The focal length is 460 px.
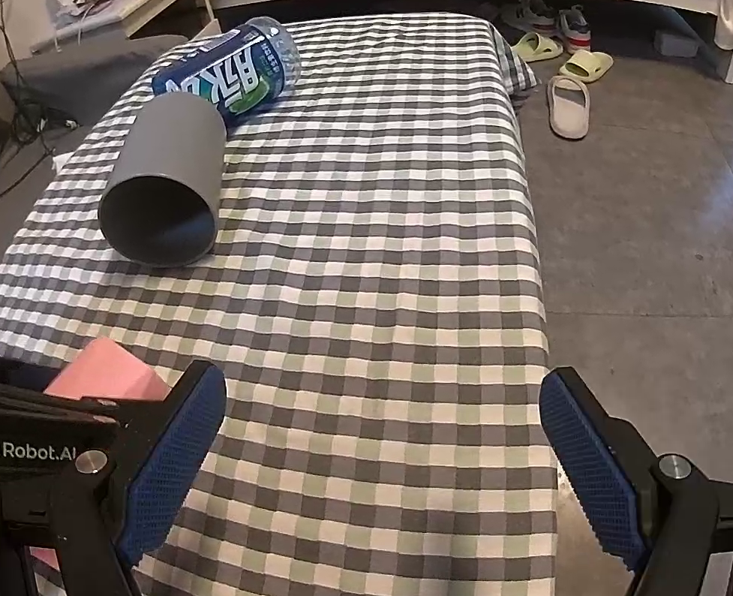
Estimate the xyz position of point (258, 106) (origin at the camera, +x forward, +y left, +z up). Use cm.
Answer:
(35.9, 9.3, 16.0)

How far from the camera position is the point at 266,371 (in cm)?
21.6

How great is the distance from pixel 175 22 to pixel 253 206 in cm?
127.3

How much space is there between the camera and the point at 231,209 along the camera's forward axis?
0.285 m

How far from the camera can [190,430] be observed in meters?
0.095

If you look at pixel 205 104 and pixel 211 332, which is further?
pixel 205 104

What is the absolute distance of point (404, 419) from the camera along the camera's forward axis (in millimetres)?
193

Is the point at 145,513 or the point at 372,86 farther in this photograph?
the point at 372,86

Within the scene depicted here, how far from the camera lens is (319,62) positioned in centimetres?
39.6

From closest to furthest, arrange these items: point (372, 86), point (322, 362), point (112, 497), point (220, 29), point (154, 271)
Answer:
point (112, 497) → point (322, 362) → point (154, 271) → point (372, 86) → point (220, 29)

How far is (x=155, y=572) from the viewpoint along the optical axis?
16.2 cm

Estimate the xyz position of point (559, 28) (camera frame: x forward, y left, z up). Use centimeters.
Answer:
(128.5, -66.2, 90.8)

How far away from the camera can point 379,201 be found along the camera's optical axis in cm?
27.2

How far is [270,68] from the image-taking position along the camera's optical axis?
32.1cm

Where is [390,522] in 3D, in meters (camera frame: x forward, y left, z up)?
(0.168, -0.009, -0.090)

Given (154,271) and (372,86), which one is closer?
(154,271)

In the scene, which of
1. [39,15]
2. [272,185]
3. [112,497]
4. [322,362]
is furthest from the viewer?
[39,15]

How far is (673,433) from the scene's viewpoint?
61.6 cm

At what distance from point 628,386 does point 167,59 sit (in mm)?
834

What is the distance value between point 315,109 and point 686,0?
1419 mm

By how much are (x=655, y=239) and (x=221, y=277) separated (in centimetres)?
91.0

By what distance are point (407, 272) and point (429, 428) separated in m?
0.085

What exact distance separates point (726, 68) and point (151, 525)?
184.1 centimetres
